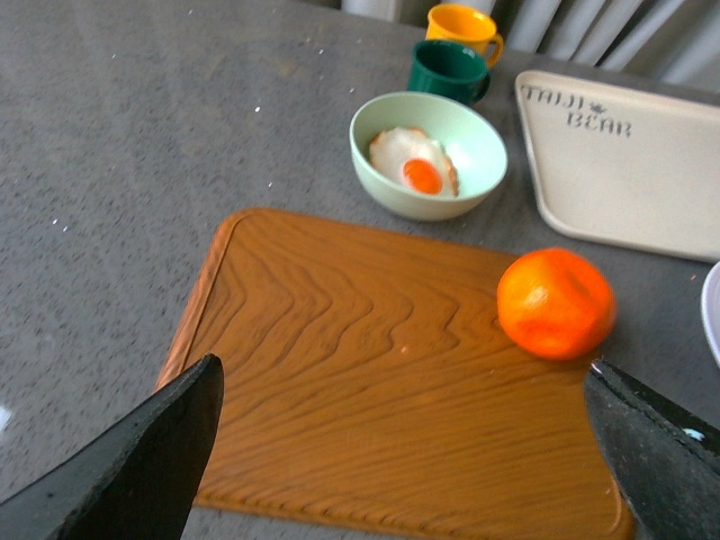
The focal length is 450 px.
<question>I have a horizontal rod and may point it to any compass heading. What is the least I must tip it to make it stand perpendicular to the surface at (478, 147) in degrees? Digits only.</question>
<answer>22</answer>
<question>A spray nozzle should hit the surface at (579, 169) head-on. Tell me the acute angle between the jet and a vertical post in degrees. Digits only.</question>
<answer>0</answer>
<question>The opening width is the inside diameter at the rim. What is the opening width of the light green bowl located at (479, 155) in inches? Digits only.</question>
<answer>5.1</answer>
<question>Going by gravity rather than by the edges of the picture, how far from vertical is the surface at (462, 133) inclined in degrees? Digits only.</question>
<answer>21</answer>
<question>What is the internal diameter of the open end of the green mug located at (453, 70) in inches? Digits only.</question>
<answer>2.7</answer>
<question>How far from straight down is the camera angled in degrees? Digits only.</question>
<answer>37</answer>
